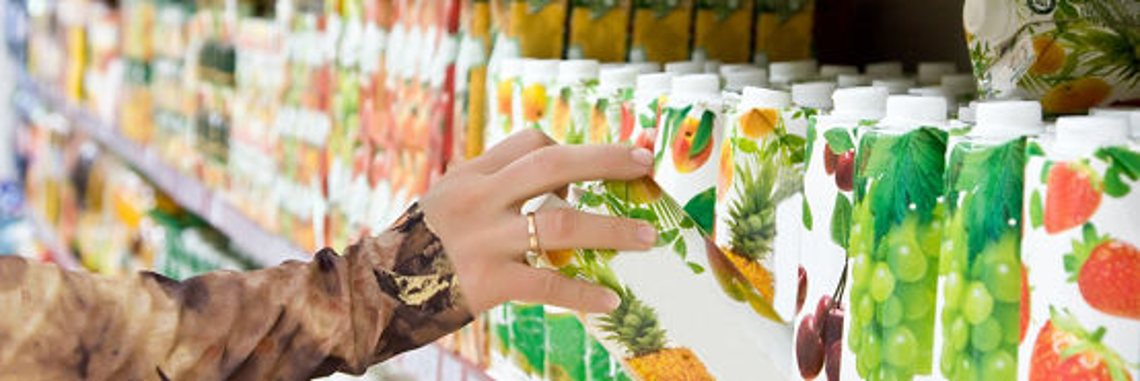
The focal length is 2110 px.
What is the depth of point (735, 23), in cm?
218.0
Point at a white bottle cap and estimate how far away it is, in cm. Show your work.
Position in the image: (1089, 134)
Opposite edges: (1054, 141), (1126, 130)
Size in the image = sqrt((1126 - 1054)^2 + (141 - 130)^2) = 73 px
Actual size: about 4.2 cm
Depth = focal length * actual size / size in the image = 2110 * 4.2 / 73 = 121.4 cm
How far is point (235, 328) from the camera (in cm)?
164.8
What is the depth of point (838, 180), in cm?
140.4
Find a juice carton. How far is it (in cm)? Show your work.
Position in the image: (762, 196)
Opposite edges: (754, 87), (776, 320)
Size in the image = sqrt((776 - 754)^2 + (320 - 87)^2) = 234 px
Actual size: about 17.2 cm
Depth = focal length * actual size / size in the image = 2110 * 17.2 / 234 = 155.1 cm
